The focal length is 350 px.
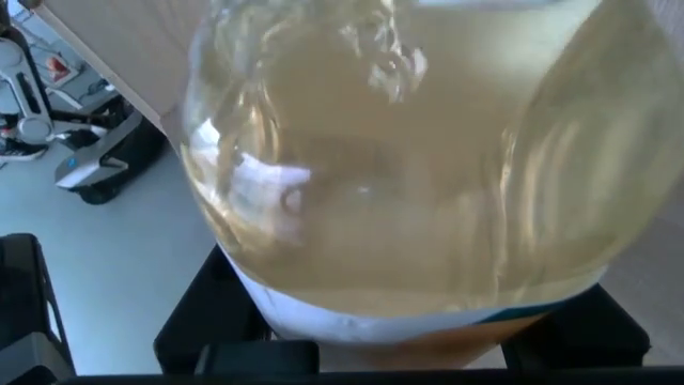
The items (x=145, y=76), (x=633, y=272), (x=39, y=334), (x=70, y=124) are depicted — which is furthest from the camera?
(x=70, y=124)

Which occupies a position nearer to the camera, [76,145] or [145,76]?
[145,76]

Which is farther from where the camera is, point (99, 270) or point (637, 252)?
point (99, 270)

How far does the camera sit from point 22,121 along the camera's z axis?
1422 mm

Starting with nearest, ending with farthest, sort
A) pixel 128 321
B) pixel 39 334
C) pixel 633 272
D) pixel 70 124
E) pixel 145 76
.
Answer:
pixel 633 272 → pixel 39 334 → pixel 145 76 → pixel 128 321 → pixel 70 124

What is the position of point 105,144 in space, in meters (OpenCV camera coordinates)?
(-1.056, -0.211, 1.544)

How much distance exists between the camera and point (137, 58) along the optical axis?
2.033ft

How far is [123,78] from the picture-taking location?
62.6 cm

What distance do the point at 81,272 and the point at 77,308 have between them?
165 millimetres

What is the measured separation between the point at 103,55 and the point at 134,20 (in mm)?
79

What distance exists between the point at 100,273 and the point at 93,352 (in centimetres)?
32.3

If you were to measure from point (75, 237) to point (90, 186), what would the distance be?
0.805 ft

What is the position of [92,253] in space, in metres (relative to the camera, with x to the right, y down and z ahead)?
(-1.074, 0.265, 1.489)

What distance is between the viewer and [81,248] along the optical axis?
152.0cm

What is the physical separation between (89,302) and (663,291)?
168.3 centimetres

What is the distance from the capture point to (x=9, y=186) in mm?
1926

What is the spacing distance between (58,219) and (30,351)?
1616 mm

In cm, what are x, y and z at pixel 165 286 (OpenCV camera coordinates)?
(-66.4, 35.2, 130.3)

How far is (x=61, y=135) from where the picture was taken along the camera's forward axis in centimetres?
158.9

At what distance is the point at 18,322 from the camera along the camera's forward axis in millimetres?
418

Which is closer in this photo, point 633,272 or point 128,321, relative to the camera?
point 633,272

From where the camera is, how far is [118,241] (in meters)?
1.497

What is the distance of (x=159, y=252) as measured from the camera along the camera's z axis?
1.404 metres
